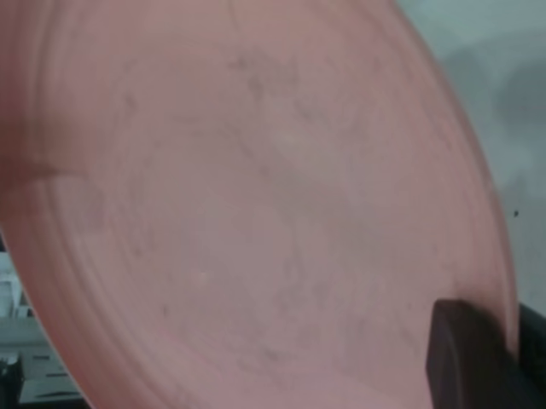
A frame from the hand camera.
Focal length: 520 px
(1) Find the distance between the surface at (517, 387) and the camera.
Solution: 8.9cm
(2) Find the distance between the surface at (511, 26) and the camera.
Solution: 21.7cm
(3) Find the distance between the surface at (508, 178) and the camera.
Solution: 21.0cm
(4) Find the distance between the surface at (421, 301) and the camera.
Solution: 13.3cm
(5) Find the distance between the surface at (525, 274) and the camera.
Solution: 20.1cm
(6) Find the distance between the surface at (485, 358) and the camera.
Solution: 9.7cm
